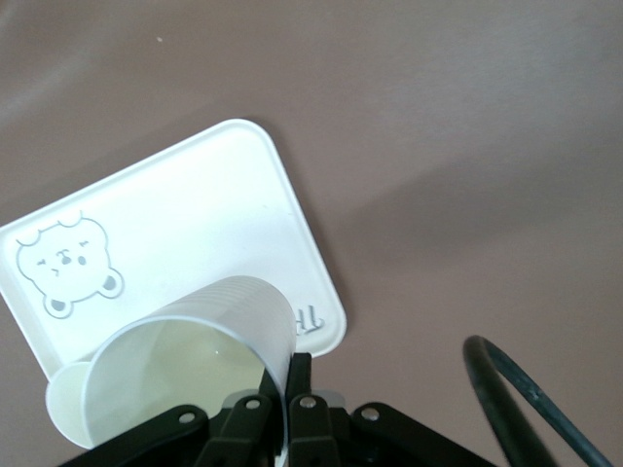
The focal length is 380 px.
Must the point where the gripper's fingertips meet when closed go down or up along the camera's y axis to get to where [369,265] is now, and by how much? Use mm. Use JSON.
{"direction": "up", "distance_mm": 33}

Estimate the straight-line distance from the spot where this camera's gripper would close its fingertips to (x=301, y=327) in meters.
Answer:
0.184

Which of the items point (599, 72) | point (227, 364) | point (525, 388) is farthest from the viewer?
point (599, 72)

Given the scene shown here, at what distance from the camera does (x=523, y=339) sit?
0.329 meters

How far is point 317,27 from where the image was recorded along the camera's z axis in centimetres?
30.4

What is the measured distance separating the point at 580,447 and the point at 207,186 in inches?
12.28

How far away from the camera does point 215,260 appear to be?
345 mm

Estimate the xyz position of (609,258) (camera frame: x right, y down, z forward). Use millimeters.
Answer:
(245, 19, 309)

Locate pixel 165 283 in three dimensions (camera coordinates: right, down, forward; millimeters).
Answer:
(-140, 46, 356)

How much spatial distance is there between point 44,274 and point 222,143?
0.227 metres

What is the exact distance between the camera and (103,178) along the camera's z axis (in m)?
0.346

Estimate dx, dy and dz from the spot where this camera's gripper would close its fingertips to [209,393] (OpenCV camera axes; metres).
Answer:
(-0.043, 0.022, 0.030)

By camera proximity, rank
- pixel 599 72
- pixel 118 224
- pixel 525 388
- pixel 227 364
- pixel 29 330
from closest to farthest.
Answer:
1. pixel 525 388
2. pixel 227 364
3. pixel 599 72
4. pixel 118 224
5. pixel 29 330

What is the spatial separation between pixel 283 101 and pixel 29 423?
435mm

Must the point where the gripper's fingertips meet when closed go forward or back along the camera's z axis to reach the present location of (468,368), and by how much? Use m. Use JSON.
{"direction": "back", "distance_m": 0.041}

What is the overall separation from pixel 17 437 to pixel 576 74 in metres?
0.644

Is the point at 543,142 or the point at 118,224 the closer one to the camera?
the point at 543,142

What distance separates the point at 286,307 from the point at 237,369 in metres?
0.045

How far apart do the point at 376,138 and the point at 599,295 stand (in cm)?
23.0

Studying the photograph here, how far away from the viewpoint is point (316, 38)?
1.001 feet

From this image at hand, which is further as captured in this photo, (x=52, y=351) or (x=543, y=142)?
(x=52, y=351)

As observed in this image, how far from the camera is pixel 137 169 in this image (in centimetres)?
33.5

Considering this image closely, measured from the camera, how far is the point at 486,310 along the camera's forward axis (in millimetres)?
328

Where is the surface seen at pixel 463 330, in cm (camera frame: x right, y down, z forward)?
(13.3, 8.5, 33.4)

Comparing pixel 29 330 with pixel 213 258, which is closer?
pixel 213 258

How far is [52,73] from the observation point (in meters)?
0.334

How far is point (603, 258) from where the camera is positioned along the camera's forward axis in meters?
0.310
